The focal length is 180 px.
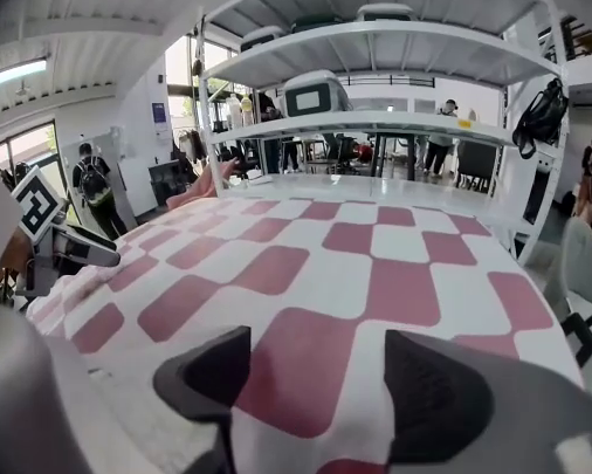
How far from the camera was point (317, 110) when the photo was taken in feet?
2.603

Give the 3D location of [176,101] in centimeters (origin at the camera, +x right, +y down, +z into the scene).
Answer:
(-309.7, -342.4, 345.4)

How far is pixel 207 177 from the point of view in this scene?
2008 millimetres

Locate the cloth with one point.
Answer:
(325, 273)

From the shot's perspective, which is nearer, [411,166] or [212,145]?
[212,145]

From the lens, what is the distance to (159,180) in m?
3.249

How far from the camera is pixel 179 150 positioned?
3748 mm

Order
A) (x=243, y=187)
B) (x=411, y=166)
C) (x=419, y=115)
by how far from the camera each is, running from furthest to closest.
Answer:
(x=411, y=166) > (x=243, y=187) > (x=419, y=115)

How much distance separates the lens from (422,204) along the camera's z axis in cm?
75.2

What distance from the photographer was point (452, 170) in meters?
3.670

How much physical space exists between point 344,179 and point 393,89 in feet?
23.297

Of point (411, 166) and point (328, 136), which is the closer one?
point (411, 166)

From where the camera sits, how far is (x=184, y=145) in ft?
12.720

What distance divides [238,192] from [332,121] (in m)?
0.723

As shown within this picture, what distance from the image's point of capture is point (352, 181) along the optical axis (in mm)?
1153

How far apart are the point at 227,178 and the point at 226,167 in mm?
112

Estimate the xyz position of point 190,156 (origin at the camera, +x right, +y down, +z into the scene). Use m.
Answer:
(-2.684, -2.028, 3.967)

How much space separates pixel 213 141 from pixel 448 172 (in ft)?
18.536
